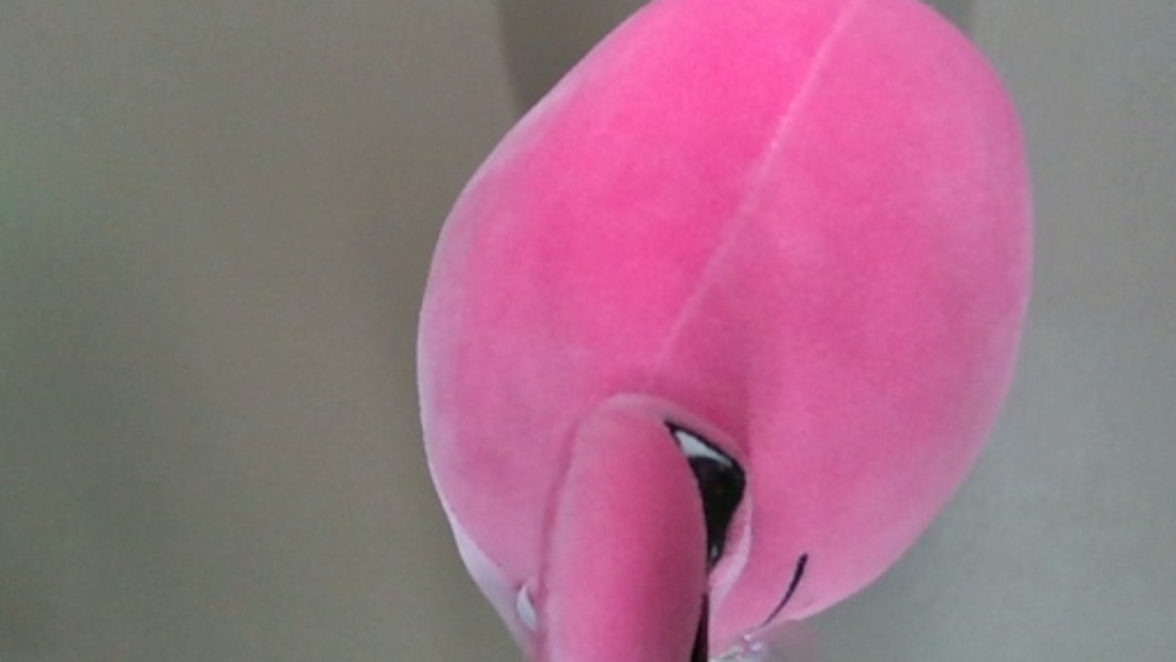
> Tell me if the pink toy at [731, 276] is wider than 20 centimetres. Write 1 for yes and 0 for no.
0
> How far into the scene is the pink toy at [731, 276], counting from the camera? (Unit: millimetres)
152 millimetres
